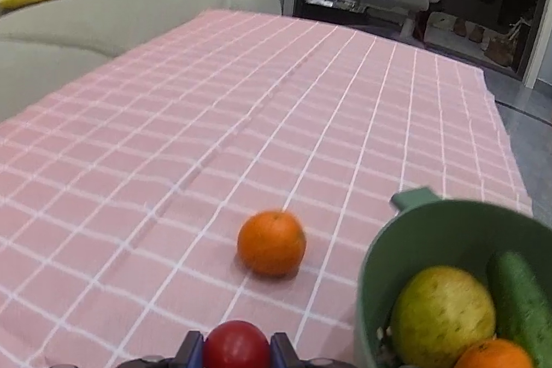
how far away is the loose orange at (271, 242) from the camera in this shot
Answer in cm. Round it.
27
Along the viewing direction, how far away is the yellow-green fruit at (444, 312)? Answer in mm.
197
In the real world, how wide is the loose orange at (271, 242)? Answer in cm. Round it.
5
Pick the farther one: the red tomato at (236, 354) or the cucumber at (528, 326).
cucumber
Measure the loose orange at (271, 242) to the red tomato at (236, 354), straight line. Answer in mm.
136
